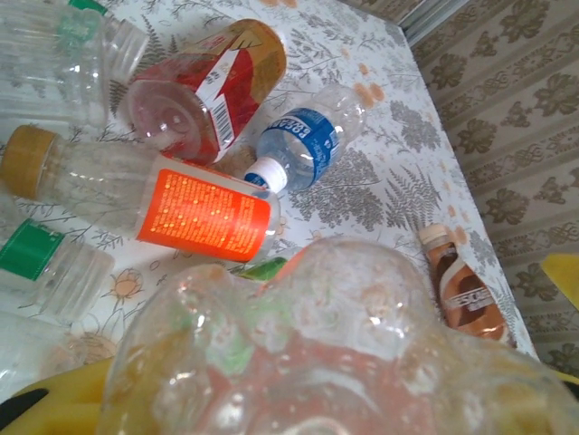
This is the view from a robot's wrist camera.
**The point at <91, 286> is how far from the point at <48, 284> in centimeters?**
2.0

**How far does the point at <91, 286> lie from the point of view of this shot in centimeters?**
18.3

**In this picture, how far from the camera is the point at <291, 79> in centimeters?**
40.6

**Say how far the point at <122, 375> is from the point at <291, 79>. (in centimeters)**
38.9

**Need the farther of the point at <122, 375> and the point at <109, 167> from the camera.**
point at <109, 167>

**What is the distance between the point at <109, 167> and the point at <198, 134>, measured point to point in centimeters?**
6.0

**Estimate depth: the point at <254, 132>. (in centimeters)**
34.4

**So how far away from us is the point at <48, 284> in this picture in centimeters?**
16.7

